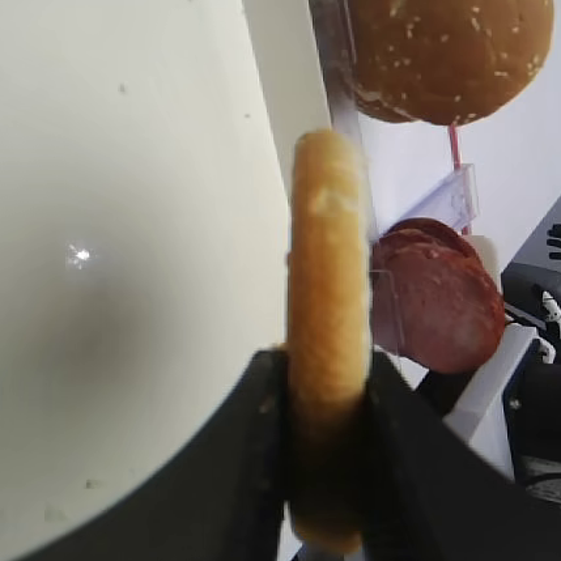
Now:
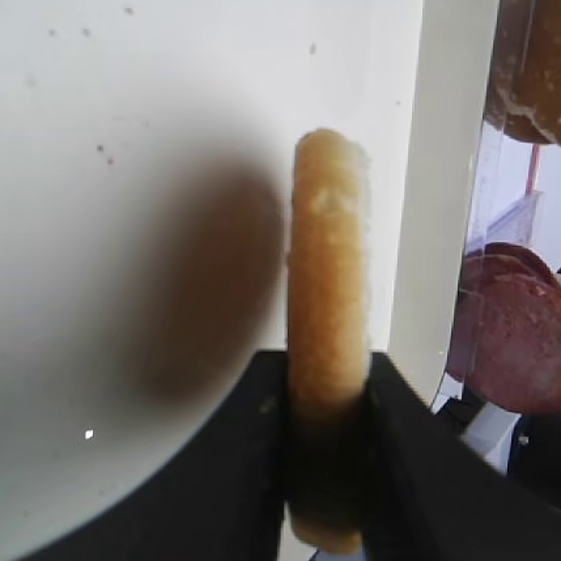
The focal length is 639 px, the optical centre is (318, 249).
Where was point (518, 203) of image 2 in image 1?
[446, 179]
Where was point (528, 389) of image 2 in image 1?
[454, 347]
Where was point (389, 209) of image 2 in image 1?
[271, 213]
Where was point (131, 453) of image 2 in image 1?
[25, 471]
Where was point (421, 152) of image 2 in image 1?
[288, 154]
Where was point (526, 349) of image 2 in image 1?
[440, 311]
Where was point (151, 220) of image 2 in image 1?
out of view
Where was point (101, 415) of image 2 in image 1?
out of view
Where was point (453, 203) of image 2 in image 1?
hidden
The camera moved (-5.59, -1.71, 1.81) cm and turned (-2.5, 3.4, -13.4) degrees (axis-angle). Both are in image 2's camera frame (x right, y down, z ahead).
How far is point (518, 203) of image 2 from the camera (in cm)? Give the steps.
Same point in image 1: (446, 179)
Lens distortion: small
With the camera's turn undone = (446, 179) rotated by (2.5, -3.4, 13.4) degrees = (424, 179)
Shift in x = 424 − 518 = -94 px
Pixels from centre = 424 − 318 = 106 px
Depth = (focal length × move right − pixels from centre × move ahead) / shift = (639 × (-5.59) − 106 × 1.81) / (-94) = (-3572.01 − 191.86) / (-94) = -3763.87 / (-94) = 40.0 cm
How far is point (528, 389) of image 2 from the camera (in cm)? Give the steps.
Same point in image 1: (454, 347)
Lens distortion: small
With the camera's turn undone = (454, 347) rotated by (2.5, -3.4, 13.4) degrees = (392, 342)
Shift in x = 392 − 528 = -136 px
Pixels from centre = 392 − 318 = 74 px
Depth = (focal length × move right − pixels from centre × move ahead) / shift = (639 × (-5.59) − 74 × 1.81) / (-136) = (-3572.01 − 133.94) / (-136) = -3705.95 / (-136) = 27.2 cm
